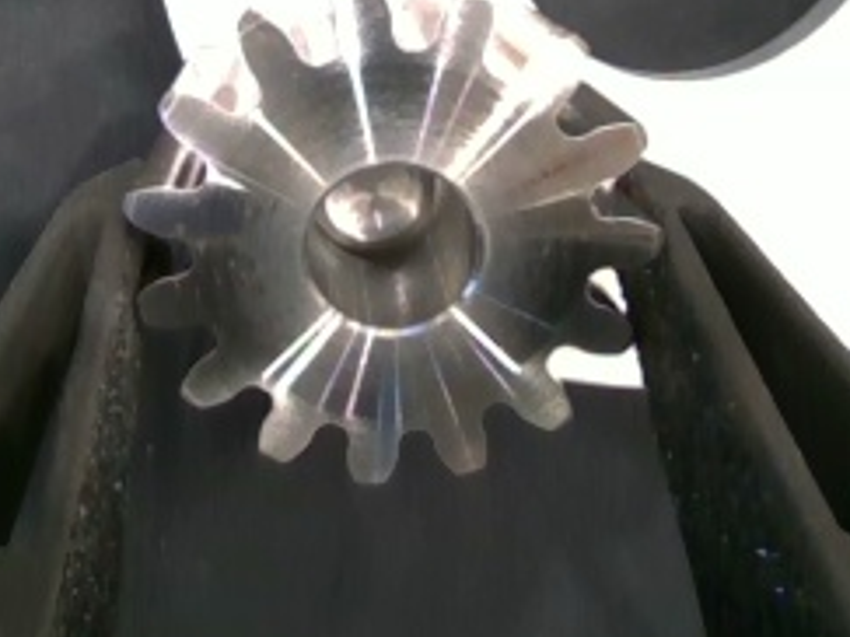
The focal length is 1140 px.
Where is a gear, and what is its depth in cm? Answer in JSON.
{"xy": [379, 194], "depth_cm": 10.9}
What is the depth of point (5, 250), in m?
0.162
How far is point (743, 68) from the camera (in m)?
0.149
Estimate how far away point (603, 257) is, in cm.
10.4
